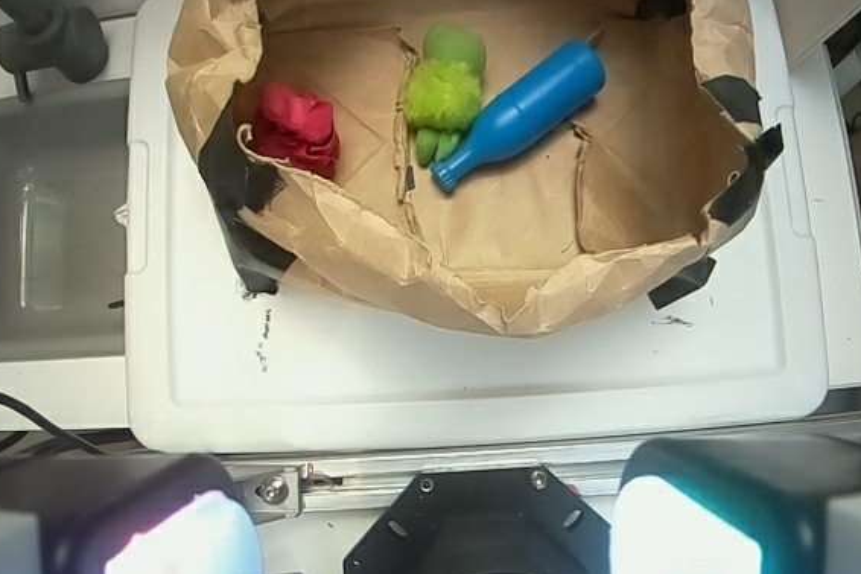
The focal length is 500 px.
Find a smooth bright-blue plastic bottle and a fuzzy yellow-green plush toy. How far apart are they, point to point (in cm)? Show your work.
Smooth bright-blue plastic bottle: at (517, 113), depth ≈ 27.0 cm
Fuzzy yellow-green plush toy: at (443, 89), depth ≈ 26.6 cm
Difference across the image ≈ 4.2 cm
Depth difference = 27.0 − 26.6 = 0.4 cm
Straight-line distance = √(difference across the image² + depth difference²) = √(4.2² + 0.4²) = 4.2 cm
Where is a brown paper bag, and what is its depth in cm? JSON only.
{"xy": [411, 265], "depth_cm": 16.6}
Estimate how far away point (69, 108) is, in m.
0.337
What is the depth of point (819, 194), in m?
0.289
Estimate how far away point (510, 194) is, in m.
0.291
